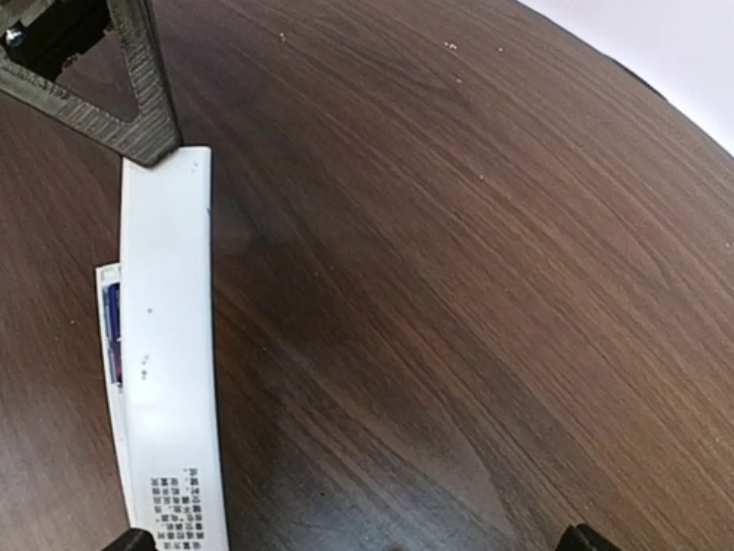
Find which of pixel (173, 127) and pixel (459, 452) lies farther from the camera. Tell me briefly. I think pixel (459, 452).
Find which of pixel (731, 57) and pixel (462, 219) lies farther from the camera. Tell me briefly. I think pixel (731, 57).
Find which of pixel (142, 388) and pixel (547, 433) lies farther from the camera. Tell me briefly. I think pixel (547, 433).
Depth reading at pixel (364, 241)? [centimeters] Roughly is fine. Tell me briefly. It's 25 cm away.
